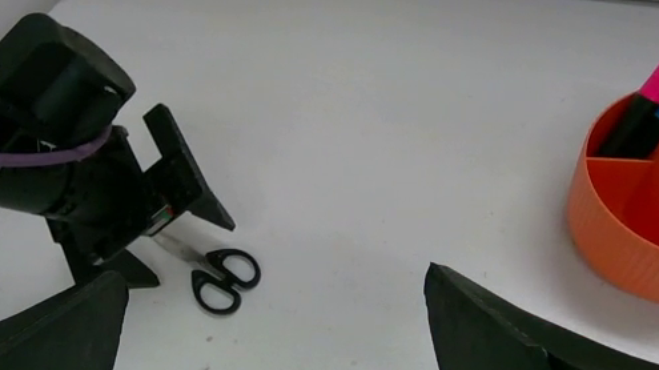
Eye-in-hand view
The side of the gripper that the pot at x=642, y=212 is on is the right.
The side of the gripper that the scissors at x=221, y=278 is on is the left.
Along the gripper's pointing direction, the pot at x=642, y=212 lies ahead of the fingertips by 15.8 cm.
